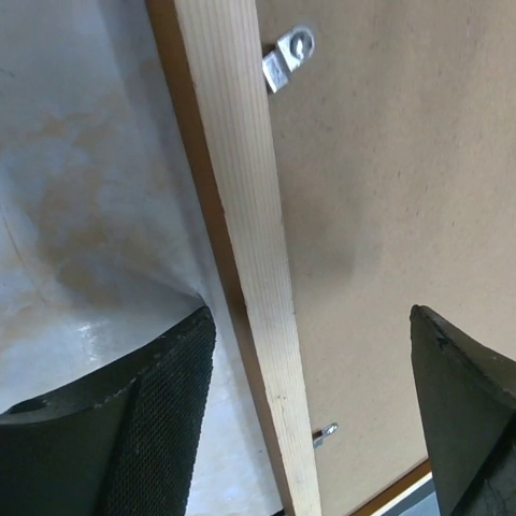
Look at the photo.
How distant is the brown backing board at x=499, y=129 from the gripper fingertips? Say it as you would aloud.
ten centimetres
Checking: how far is the small metal clip at x=292, y=53 from my camera right now? Say it as you would aloud.
eleven centimetres
